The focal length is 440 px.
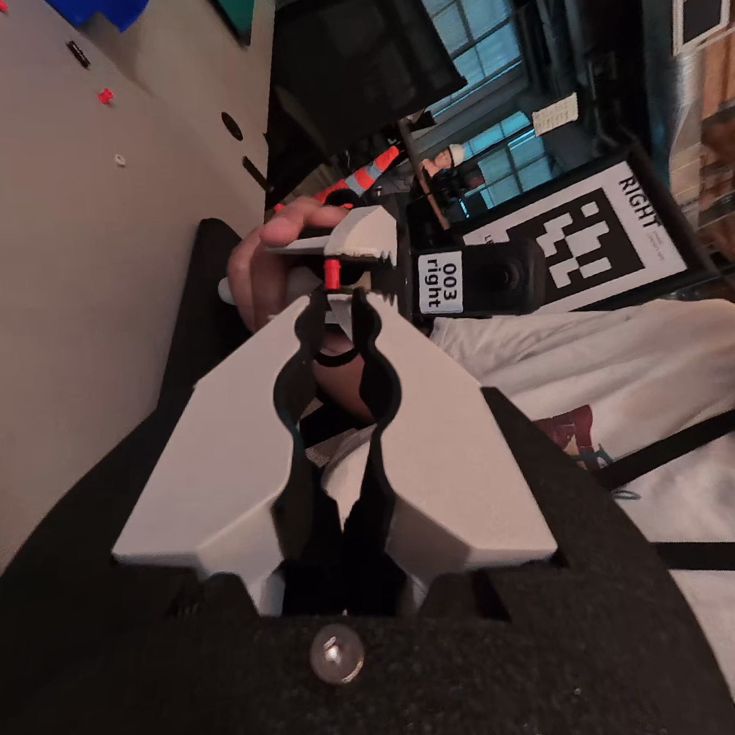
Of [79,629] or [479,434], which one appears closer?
[79,629]

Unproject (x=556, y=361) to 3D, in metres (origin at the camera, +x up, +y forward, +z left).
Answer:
(0.007, 0.419, -0.175)

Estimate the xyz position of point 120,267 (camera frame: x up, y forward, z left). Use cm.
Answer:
(6.3, 26.1, 15.3)

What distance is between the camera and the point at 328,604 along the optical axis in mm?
296

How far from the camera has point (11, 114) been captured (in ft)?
0.749

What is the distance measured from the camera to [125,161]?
29.7cm

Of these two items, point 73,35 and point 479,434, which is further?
point 73,35

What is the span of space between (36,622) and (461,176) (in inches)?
159.33

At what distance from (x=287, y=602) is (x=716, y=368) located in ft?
1.189

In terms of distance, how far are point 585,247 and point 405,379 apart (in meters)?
0.693

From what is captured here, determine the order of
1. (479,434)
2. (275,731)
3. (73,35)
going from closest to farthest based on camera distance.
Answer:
(275,731) < (479,434) < (73,35)

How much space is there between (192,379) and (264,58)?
71.9 centimetres

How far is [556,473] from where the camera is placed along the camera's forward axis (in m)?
0.080

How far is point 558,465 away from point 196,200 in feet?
1.234

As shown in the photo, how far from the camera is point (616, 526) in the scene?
7.1 cm

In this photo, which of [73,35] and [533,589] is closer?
[533,589]

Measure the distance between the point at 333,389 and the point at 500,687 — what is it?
0.395 meters

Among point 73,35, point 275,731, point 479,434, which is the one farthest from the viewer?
point 73,35

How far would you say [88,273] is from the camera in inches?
9.37

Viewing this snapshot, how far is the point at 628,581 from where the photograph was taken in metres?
0.064

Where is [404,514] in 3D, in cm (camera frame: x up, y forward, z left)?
(-2.3, 7.1, -0.6)

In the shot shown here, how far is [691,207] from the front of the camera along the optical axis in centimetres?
458.9

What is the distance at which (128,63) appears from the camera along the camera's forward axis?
0.350 meters
